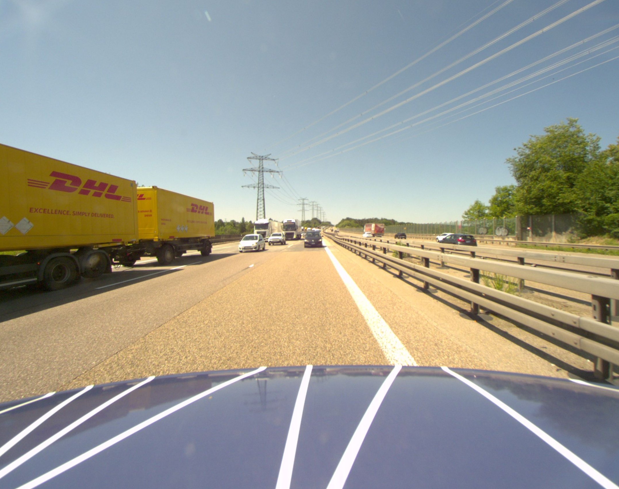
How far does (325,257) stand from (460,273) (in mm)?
11784

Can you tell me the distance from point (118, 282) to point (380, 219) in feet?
207

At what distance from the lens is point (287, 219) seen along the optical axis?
48.9 metres

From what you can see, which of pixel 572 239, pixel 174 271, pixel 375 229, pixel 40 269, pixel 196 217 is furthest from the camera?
pixel 375 229

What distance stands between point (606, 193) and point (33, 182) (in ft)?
133

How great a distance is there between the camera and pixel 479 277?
4.20 m

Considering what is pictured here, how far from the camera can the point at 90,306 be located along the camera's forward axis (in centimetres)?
646

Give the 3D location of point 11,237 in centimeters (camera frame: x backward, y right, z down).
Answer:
(-670, -760, -19)

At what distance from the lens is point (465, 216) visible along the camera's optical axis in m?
47.8

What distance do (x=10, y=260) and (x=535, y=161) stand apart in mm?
43380

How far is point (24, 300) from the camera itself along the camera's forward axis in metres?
7.44

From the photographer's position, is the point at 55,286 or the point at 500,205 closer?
the point at 55,286

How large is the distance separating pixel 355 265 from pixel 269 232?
31.0 metres

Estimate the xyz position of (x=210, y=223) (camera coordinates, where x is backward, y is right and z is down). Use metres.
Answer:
(-19.33, -7.35, -1.56)

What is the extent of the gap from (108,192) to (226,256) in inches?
371

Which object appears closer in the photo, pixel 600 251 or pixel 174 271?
pixel 174 271

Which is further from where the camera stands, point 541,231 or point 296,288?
point 541,231

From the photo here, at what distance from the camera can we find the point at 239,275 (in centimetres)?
1053

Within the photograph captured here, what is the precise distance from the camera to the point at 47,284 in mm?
7623

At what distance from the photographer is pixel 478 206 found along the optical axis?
44004 millimetres

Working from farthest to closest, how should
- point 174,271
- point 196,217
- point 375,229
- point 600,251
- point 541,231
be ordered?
point 375,229, point 541,231, point 600,251, point 196,217, point 174,271

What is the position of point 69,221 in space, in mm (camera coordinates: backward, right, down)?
(-8282, -7597, -735)

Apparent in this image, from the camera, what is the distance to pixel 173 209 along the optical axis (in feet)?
47.2
